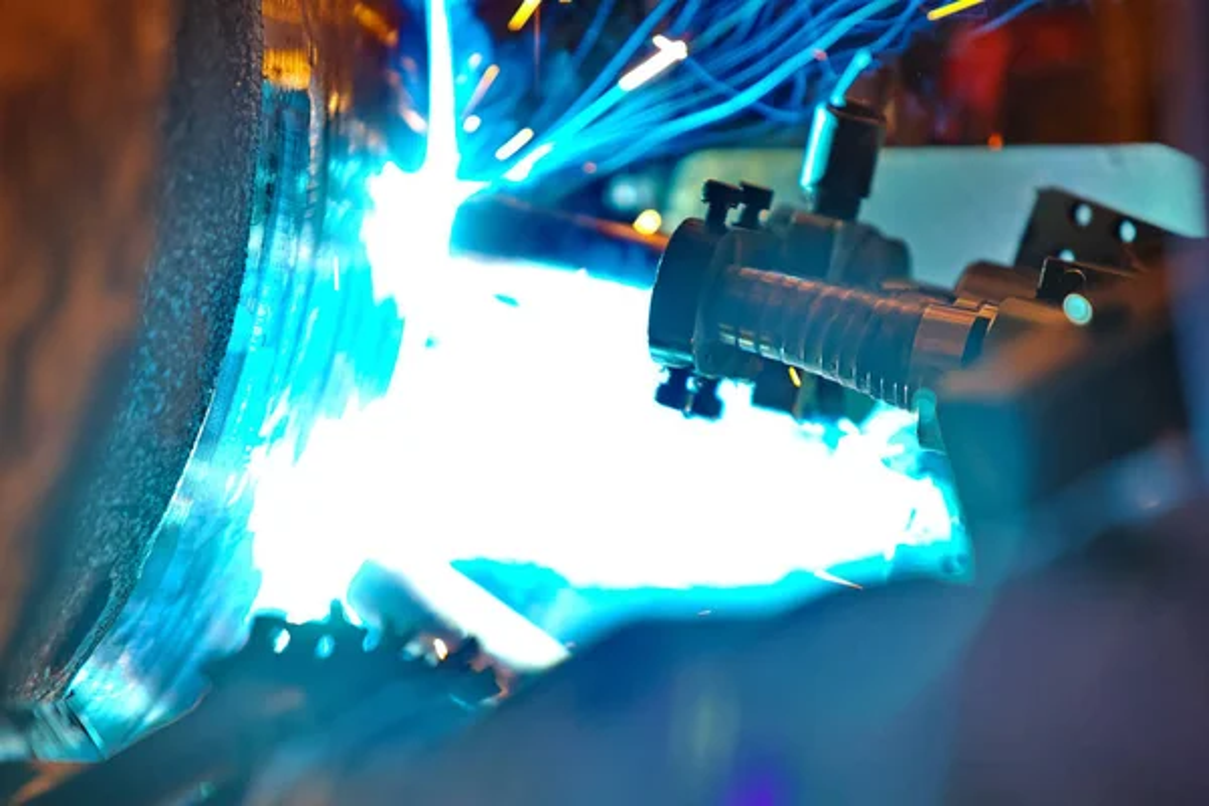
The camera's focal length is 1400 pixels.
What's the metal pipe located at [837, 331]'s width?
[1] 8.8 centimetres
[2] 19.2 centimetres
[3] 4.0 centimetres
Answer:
3
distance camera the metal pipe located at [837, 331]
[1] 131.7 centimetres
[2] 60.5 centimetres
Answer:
2
